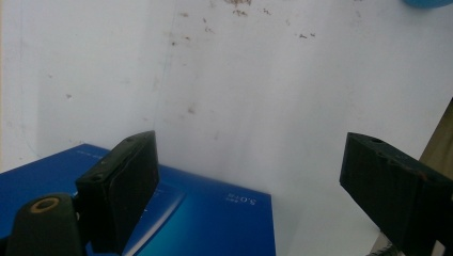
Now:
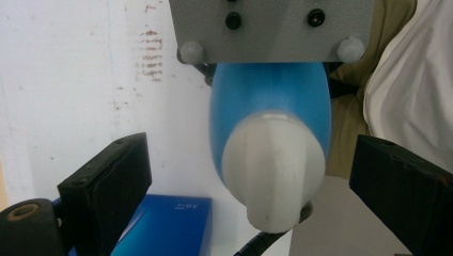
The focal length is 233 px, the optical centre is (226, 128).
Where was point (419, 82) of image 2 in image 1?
out of view
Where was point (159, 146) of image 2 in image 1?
[218, 109]
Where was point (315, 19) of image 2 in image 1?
moved
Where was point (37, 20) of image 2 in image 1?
out of view
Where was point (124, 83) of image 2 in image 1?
[192, 9]
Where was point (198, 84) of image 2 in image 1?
[297, 31]
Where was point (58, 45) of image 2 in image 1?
out of view
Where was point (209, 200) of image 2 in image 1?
[269, 197]
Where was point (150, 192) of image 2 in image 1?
[188, 169]
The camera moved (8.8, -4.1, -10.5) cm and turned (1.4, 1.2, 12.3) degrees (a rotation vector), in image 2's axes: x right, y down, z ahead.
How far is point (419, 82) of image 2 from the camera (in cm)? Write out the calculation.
Match in image 1: out of view, so can't triangulate
Estimated depth ≈ 35.3 cm
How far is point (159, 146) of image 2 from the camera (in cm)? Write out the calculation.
Match in image 1: (218, 109)
Lens distortion: small
Without the rotation = (218, 109) rotated by (-1.4, -1.2, -12.3) degrees = (210, 117)
Disparity in x = 210 − 159 = 51 px
Pixels from centre = 210 − 226 = -16 px
Depth = (focal length × move right − pixels from centre × move ahead) / disparity = (233 × 8.8 − (-16) × (-10.5)) / 51 = (2050.4 − 168) / 51 = 1882.4 / 51 = 36.9 cm
